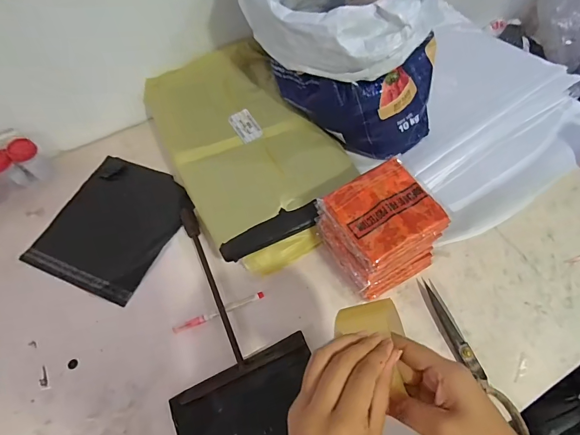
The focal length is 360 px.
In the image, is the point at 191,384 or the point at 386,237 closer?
the point at 386,237

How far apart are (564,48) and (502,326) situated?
995 mm

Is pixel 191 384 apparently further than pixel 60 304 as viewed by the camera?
No

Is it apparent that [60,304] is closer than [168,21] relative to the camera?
Yes

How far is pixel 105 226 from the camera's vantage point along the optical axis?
0.660 m

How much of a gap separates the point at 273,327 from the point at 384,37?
0.431 m

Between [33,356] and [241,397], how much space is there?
0.317 metres

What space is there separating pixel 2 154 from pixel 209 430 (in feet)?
1.918

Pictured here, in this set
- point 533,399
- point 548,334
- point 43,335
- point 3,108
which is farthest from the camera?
point 3,108

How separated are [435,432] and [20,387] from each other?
56.4 cm

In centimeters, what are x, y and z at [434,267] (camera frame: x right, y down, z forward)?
(23.5, 8.1, 55.6)

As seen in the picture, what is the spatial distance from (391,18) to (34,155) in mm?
645

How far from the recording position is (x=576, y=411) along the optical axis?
0.731 metres

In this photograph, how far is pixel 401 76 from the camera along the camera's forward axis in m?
0.585

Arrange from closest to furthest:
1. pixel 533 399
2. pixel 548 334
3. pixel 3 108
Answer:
pixel 533 399
pixel 548 334
pixel 3 108

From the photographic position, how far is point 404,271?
544 mm

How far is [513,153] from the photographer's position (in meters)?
0.668

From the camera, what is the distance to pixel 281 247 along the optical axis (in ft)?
1.885

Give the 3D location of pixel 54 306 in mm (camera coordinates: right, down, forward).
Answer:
(-359, 141, 592)

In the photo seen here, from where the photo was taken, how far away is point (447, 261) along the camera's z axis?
56.3cm

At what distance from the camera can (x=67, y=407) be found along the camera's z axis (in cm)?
50.9

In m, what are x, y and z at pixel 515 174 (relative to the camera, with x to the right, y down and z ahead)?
(0.424, -0.079, 0.645)

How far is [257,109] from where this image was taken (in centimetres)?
68.9
